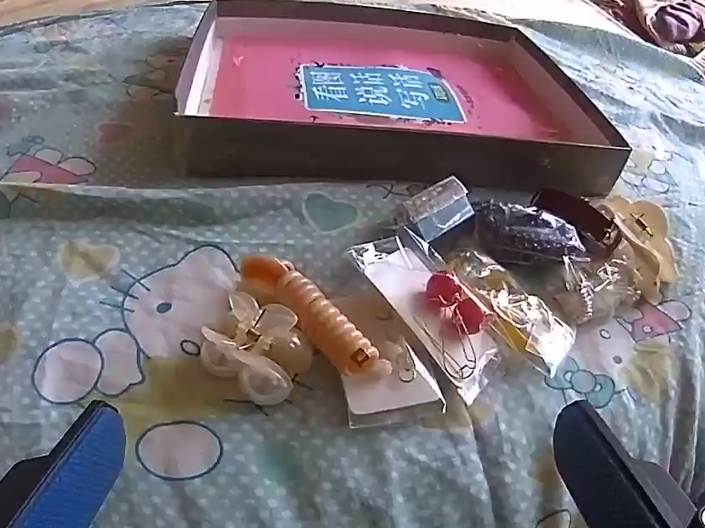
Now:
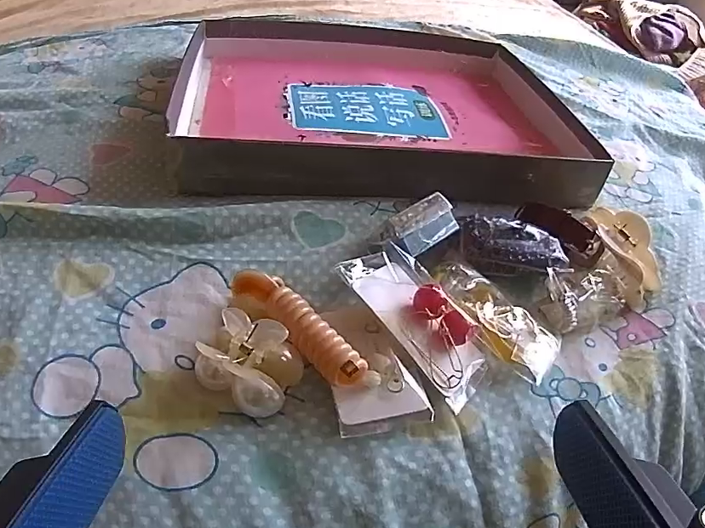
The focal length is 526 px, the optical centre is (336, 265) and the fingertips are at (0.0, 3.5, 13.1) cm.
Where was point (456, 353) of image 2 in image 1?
[470, 342]
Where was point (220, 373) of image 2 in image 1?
[226, 359]
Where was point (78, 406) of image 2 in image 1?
[80, 394]
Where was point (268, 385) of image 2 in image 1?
[276, 372]
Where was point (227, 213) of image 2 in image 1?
[237, 195]
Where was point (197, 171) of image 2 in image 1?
[206, 151]
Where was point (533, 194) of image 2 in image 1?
[549, 180]
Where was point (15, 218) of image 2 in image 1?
[19, 198]
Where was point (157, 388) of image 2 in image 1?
[162, 374]
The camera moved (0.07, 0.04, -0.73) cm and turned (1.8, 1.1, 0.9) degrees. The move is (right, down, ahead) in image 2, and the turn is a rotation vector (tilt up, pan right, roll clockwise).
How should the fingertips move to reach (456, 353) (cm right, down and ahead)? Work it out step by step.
In image 1: (470, 342)
Lens distortion: small
Without the rotation = (470, 342) rotated by (-1.8, -1.1, -0.9) degrees = (461, 357)
Disparity in x = 461 - 456 = 5 px, too small to triangulate
Depth by eye: about 23.8 cm
Right of the camera: about 5.6 cm
Down from the camera: about 4.1 cm
Offset = (right, down, depth) - fingertips = (5.6, 4.1, 23.8) - (0.0, 3.5, 13.1) = (5.6, 0.6, 10.7) cm
If I closed now, would that point be between the fingertips? no
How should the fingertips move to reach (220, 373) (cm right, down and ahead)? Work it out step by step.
In image 1: (226, 359)
Lens distortion: small
Without the rotation = (226, 359) rotated by (-1.8, -1.1, -0.9) degrees = (216, 378)
Disparity in y = 378 - 373 = 5 px, too small to triangulate
Depth by eye: about 22.3 cm
Right of the camera: about -5.1 cm
Down from the camera: about 4.7 cm
Offset = (right, down, depth) - fingertips = (-5.1, 4.7, 22.3) - (0.0, 3.5, 13.1) = (-5.1, 1.2, 9.2) cm
If I closed now, would that point be between the fingertips? no
